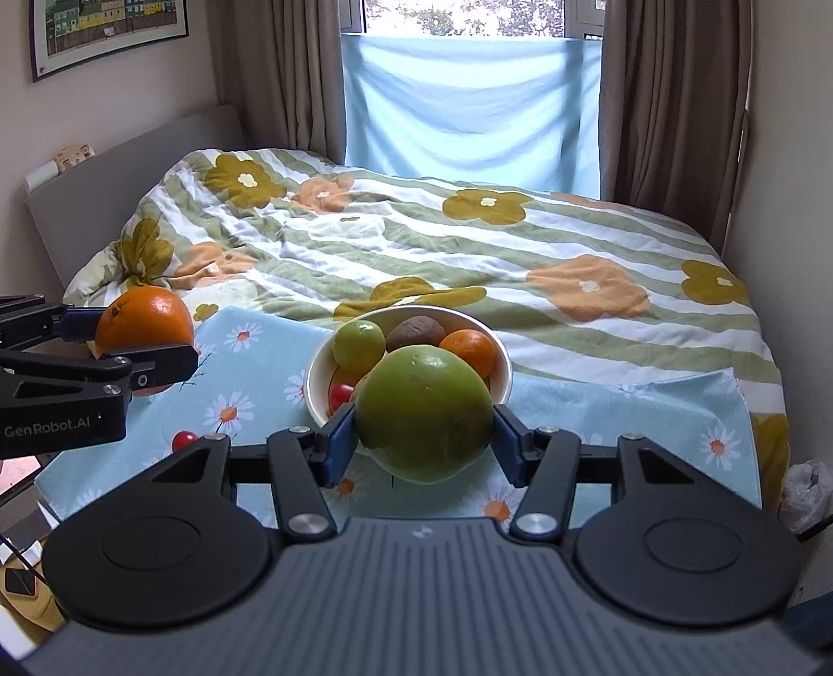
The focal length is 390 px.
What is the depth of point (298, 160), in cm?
146.2
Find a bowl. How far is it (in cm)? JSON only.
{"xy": [322, 367], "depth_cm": 38.1}
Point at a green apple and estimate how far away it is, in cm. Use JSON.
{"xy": [423, 407], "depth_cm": 11.3}
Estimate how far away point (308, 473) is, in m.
0.076
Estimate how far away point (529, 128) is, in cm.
136.2
